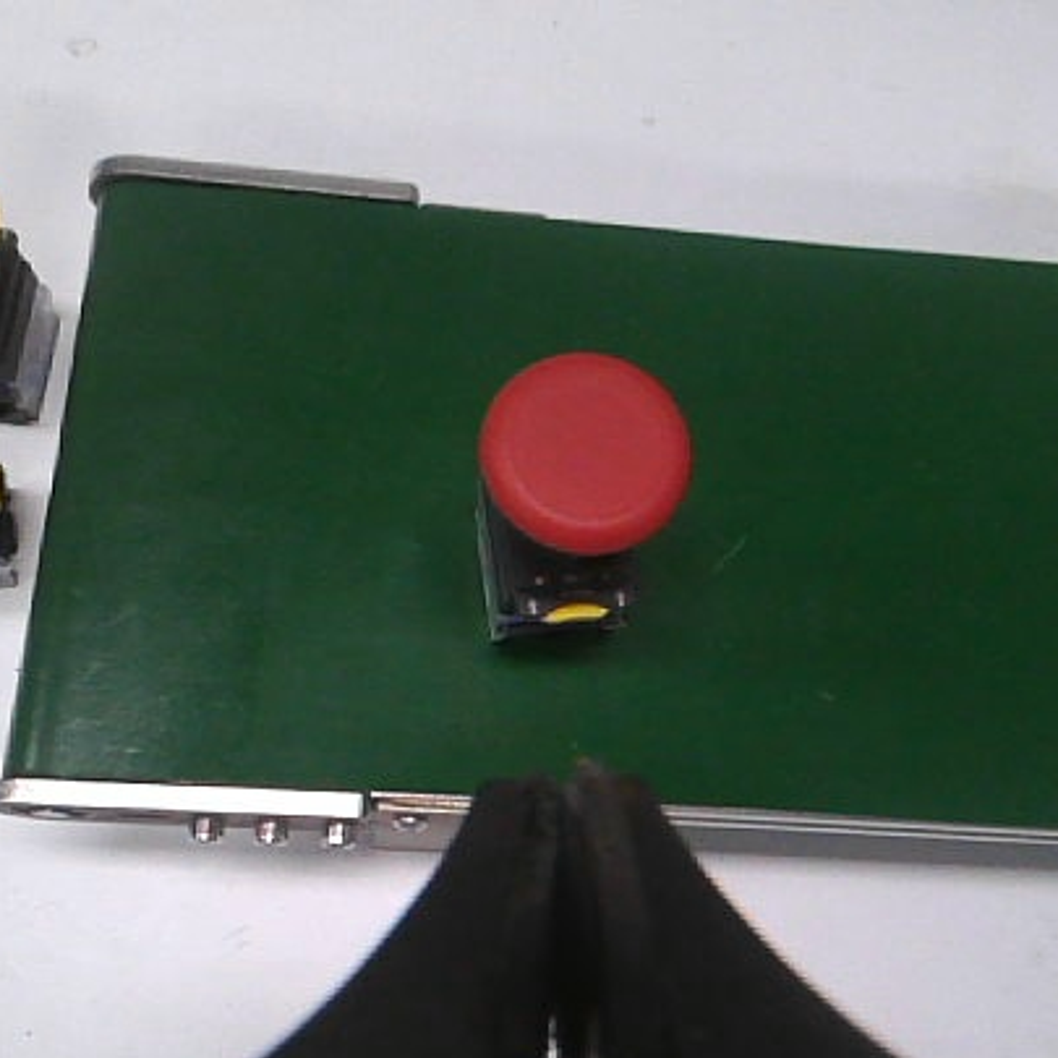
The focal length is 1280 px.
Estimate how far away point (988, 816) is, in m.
0.292
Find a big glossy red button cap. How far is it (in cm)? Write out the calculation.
Pixel: (583, 432)
Edge pixels: (486, 420), (686, 487)
Apparent size = sqrt((686 - 486)^2 + (487 - 420)^2) = 211 px
Actual size ≈ 4.0 cm
Depth = focal length * actual size / apparent size = 1280 * 4.0 / 211 = 24.3 cm
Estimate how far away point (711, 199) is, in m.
0.419
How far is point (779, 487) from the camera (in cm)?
31.3
